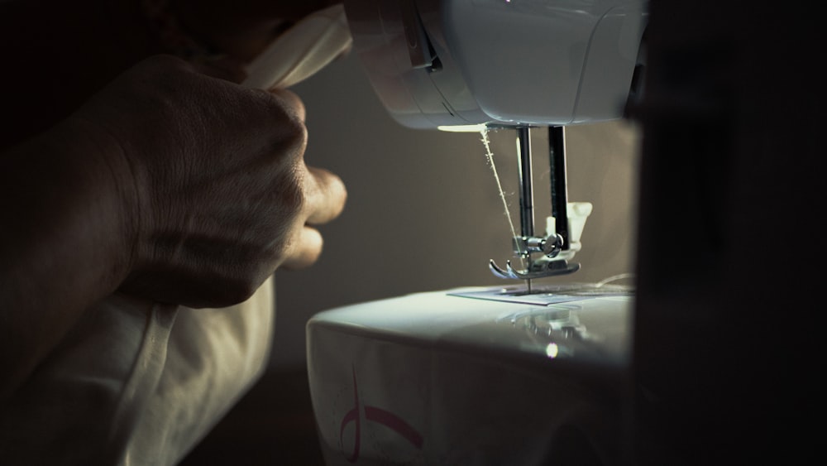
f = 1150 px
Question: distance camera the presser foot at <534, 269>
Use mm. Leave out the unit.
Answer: 418

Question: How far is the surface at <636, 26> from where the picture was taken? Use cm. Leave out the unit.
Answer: 38.0

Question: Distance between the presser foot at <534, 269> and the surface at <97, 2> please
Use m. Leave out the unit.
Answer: 0.233

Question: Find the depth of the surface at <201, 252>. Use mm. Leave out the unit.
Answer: 372

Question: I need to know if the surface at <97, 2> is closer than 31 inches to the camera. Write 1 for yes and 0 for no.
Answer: 1

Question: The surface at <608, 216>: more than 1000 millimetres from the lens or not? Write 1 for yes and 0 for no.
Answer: 0

